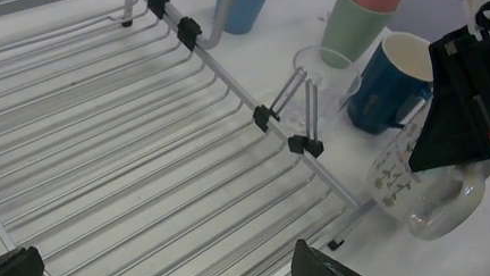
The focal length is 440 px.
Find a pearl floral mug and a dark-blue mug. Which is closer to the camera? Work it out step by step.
Pearl floral mug: pixel (431, 201), depth ≈ 40.6 cm
Dark-blue mug: pixel (398, 72), depth ≈ 50.1 cm
Depths: 40.6 < 50.1
Closer: pearl floral mug
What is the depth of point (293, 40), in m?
0.681
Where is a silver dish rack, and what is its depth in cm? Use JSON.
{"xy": [106, 145], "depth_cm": 51.5}
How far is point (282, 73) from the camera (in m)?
0.635
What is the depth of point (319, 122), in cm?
53.8
